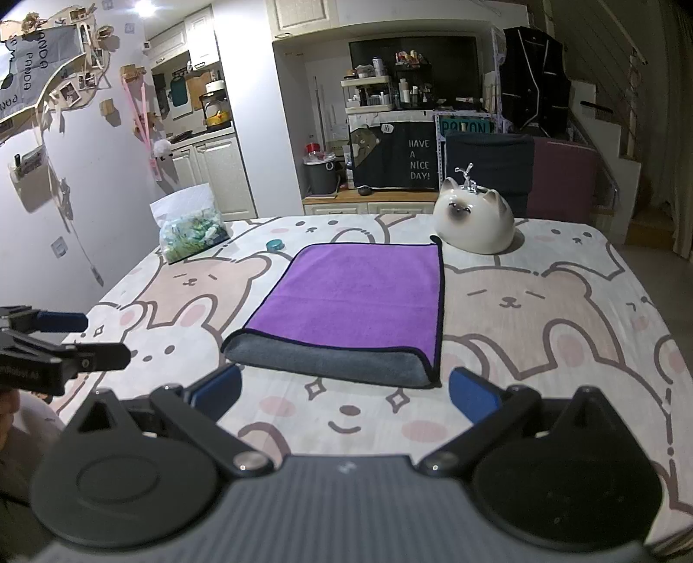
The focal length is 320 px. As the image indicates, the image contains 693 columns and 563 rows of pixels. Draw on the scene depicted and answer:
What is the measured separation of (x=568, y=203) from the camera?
63.93 inches

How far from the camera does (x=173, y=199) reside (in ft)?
2.34

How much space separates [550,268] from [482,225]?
0.15 metres

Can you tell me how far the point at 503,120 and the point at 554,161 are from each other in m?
0.41

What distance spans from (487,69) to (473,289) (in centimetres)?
207.9

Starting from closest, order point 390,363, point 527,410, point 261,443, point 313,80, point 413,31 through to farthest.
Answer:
point 527,410 < point 261,443 < point 390,363 < point 413,31 < point 313,80

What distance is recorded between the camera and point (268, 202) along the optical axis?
2.47m

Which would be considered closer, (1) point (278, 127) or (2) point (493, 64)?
(2) point (493, 64)

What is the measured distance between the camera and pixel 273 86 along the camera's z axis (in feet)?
6.11

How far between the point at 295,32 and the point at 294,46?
1.171 feet

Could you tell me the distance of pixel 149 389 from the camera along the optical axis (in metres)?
0.40

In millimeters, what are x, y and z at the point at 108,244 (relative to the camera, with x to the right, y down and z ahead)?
(-860, -183, 920)

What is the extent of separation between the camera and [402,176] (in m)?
2.17

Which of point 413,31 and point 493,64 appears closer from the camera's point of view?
point 493,64

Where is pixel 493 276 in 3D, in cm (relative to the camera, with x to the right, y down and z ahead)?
(25.5, -3.2, 51.7)

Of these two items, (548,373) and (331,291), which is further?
(331,291)

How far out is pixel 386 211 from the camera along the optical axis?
2.27m

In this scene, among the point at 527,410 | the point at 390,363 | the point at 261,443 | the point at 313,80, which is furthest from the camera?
the point at 313,80

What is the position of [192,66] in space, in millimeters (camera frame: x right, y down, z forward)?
(-1218, -1799, 1852)

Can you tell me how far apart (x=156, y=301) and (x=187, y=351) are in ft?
0.70

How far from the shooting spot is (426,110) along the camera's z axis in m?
1.82

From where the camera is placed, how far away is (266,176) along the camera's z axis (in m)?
2.33

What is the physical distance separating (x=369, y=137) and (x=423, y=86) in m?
0.54
